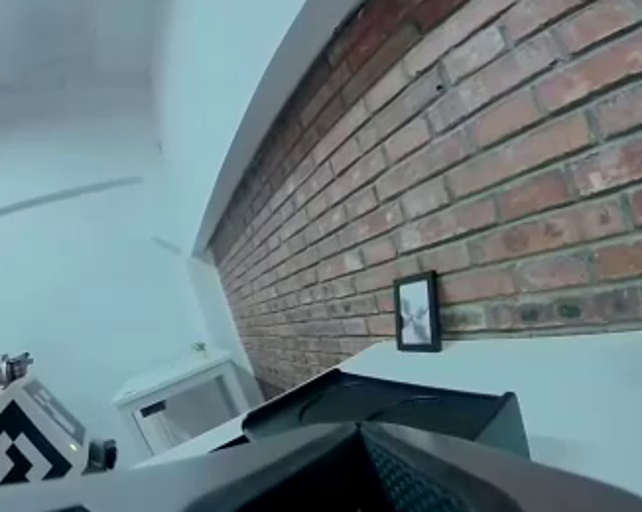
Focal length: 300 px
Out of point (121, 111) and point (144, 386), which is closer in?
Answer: point (144, 386)
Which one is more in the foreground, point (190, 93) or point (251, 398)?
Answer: point (190, 93)
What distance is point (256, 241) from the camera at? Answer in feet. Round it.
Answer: approximately 4 ft
